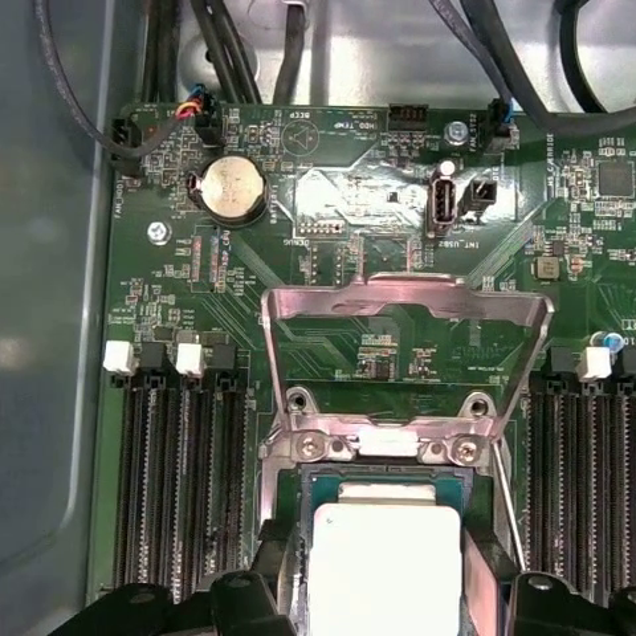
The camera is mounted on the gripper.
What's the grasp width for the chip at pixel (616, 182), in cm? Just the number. 1.1
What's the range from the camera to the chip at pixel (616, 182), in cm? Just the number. 16.8
